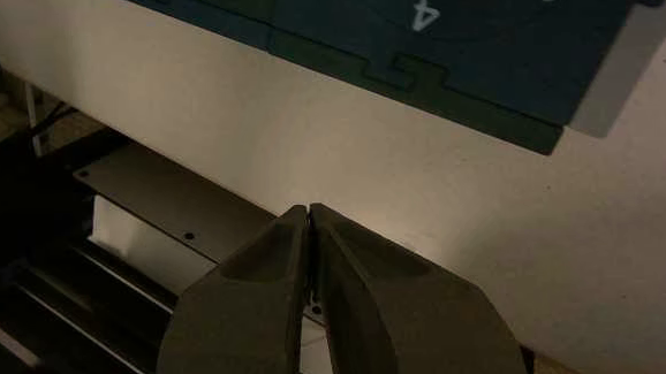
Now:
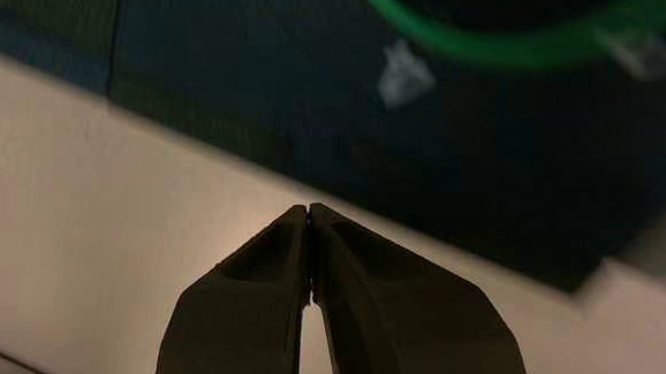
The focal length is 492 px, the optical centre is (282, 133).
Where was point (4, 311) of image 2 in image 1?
[171, 105]
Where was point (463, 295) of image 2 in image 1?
on the gripper
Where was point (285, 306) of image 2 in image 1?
on the gripper
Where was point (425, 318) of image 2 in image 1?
on the gripper
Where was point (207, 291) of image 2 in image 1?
on the gripper
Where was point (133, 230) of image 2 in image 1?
out of view
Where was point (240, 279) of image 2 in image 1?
on the gripper
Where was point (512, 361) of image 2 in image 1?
on the gripper
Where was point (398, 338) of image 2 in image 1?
on the gripper
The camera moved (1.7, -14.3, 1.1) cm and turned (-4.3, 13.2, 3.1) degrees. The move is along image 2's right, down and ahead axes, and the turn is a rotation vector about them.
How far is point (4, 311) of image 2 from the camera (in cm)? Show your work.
In image 1: (171, 105)
Lens distortion: small
Corrected for the turn = (171, 105) rotated by (4.3, -13.2, -3.1) degrees = (39, 73)
Parallax in y = 73 − 311 = -238 px
Pixels from centre = 73 − 133 = -60 px
Depth = (focal length × move down − pixels from centre × move ahead) ÷ parallax = (492 × (-14.3) − (-60) × 1.1) ÷ (-238) = (-7035.6 − (-66)) ÷ (-238) = -6969.6 ÷ (-238) = 29.3 cm
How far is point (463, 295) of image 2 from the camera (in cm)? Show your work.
In image 1: it moves with the camera, so can't triangulate
Depth by eye ≈ 8.1 cm
